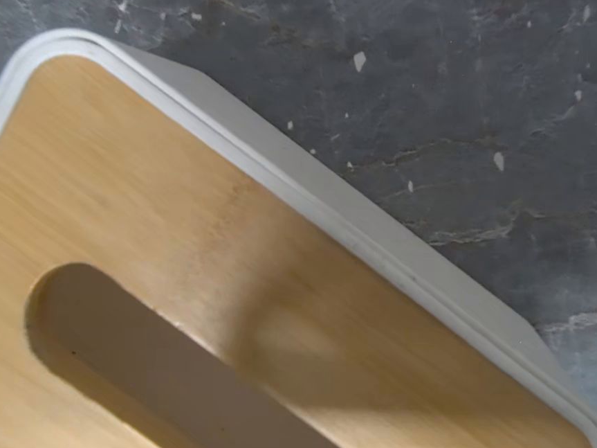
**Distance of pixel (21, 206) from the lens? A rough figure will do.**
Pixel (21, 206) is at a depth of 0.13 meters.

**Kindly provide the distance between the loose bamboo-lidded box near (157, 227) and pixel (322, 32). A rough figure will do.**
The distance from the loose bamboo-lidded box near (157, 227) to pixel (322, 32) is 0.09 meters.

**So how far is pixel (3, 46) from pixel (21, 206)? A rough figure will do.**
Taking depth into account, pixel (3, 46) and pixel (21, 206) are 0.09 meters apart.

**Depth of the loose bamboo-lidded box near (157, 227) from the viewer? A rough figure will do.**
The camera is separated from the loose bamboo-lidded box near (157, 227) by 0.12 meters.

